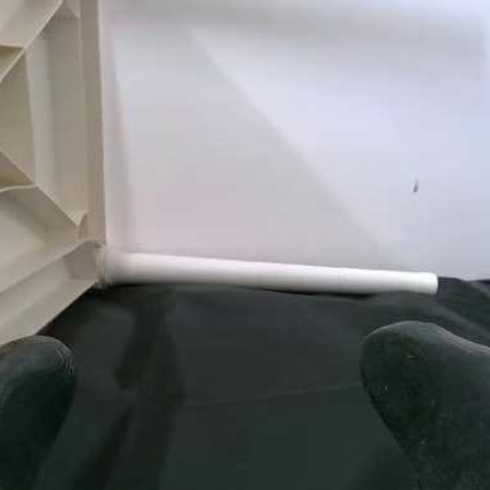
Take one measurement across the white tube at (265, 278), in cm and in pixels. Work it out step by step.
Actual size ≈ 36.2 cm
Edges: (100, 266), (435, 292)
Size in the image = √((435 − 100)² + (292 − 266)²) = 336 px
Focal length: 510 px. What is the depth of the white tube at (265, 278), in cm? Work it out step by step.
Depth = focal length × actual size / size in the image = 510 × 36.2 / 336 = 54.9 cm
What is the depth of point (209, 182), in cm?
59.5
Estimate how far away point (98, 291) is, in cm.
56.6
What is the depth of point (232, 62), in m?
0.531
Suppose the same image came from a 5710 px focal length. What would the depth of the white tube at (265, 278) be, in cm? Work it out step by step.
Depth = focal length × actual size / size in the image = 5710 × 36.2 / 336 = 615.2 cm
